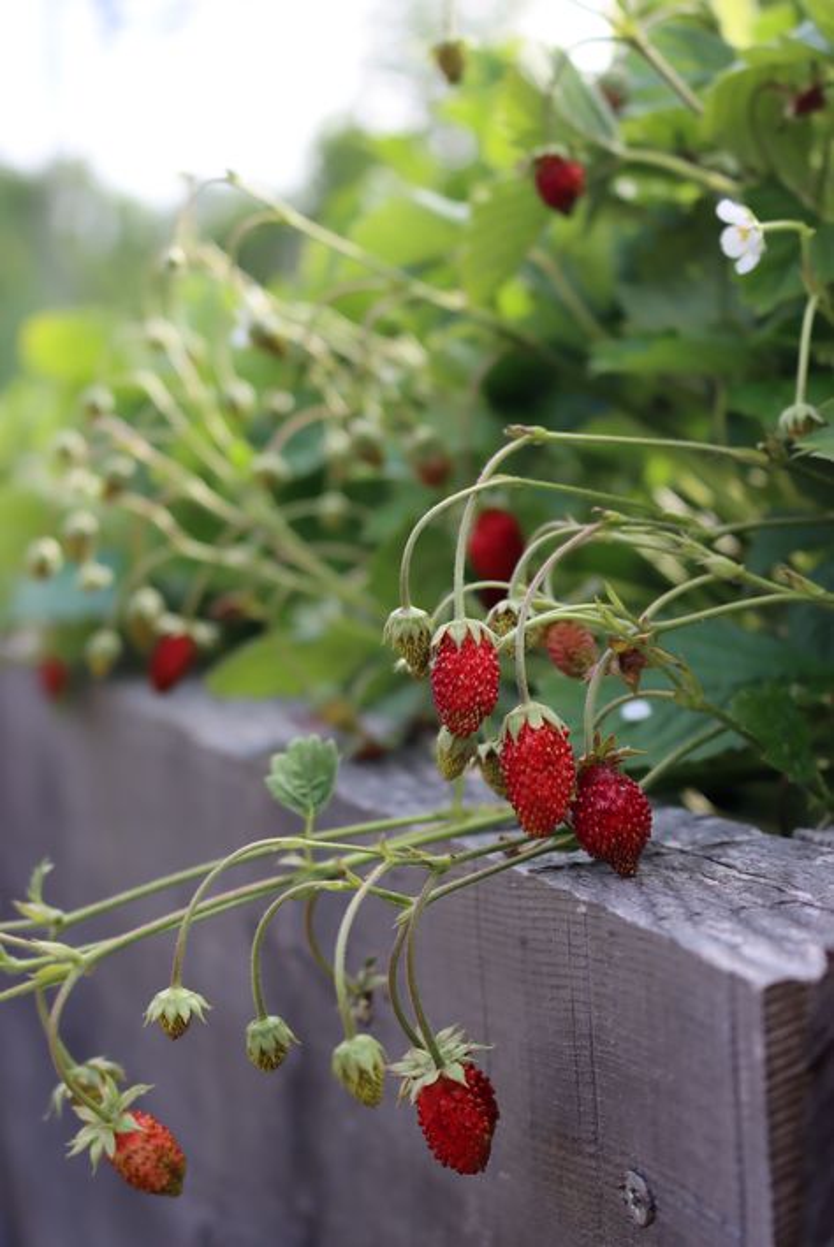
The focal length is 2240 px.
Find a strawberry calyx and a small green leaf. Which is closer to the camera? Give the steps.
Strawberry calyx: pixel (428, 1066), depth ≈ 29.9 cm
Small green leaf: pixel (500, 234), depth ≈ 41.7 cm
Compare the depths: 29.9 < 41.7
Closer: strawberry calyx
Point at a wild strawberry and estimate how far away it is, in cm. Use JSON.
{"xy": [453, 1101], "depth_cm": 29.5}
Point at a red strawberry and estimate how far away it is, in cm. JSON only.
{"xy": [537, 767], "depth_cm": 29.2}
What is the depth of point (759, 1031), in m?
0.276
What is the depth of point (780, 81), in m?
0.380
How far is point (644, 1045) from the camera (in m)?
0.303
